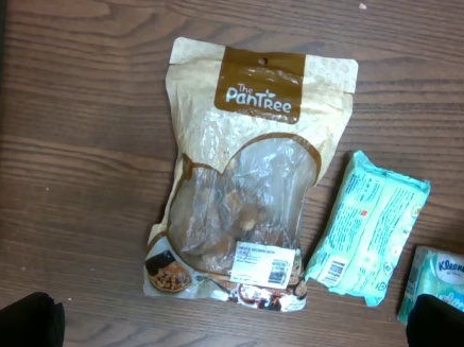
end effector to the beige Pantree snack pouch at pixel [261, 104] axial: 8 in
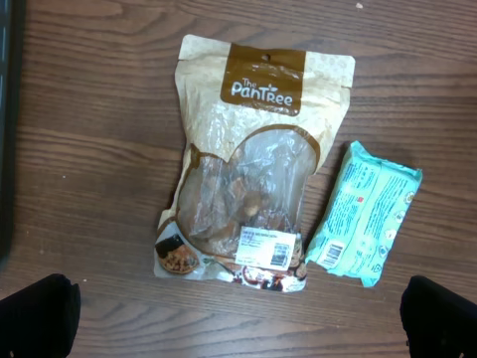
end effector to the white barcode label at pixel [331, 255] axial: 7 in
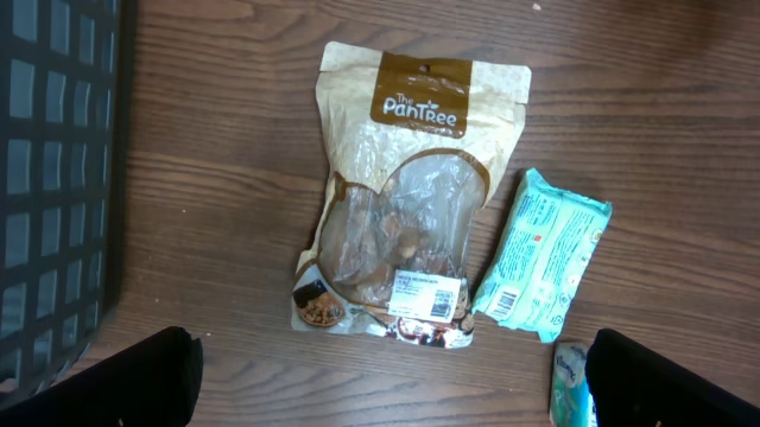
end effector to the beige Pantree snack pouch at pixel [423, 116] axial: 8 in
